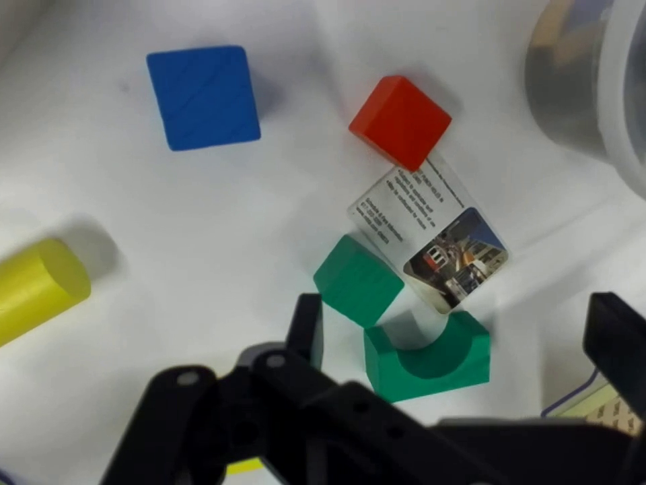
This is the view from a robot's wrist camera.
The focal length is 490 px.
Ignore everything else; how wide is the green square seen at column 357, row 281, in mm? 38 mm
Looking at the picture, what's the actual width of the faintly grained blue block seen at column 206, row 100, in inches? 1.2 in
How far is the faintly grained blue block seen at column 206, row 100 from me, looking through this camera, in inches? 6.2 in
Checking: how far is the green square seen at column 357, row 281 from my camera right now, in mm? 223 mm
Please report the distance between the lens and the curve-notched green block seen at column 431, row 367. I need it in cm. 25.7 cm
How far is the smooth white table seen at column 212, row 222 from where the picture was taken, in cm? 22.9 cm
